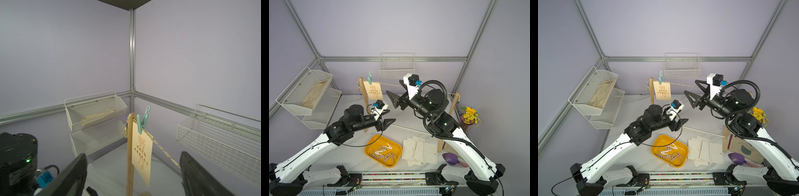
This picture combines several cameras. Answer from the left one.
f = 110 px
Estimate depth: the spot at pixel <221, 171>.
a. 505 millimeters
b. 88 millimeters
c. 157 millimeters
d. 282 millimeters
a

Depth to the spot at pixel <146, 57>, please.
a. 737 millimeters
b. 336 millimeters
a

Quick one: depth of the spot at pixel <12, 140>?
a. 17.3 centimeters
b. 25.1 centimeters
a

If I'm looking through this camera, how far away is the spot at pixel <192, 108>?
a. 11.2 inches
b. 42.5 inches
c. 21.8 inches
c

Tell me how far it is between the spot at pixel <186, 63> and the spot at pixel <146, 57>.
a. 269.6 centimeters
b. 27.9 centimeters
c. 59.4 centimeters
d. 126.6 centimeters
b

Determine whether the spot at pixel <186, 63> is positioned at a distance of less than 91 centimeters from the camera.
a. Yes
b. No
a

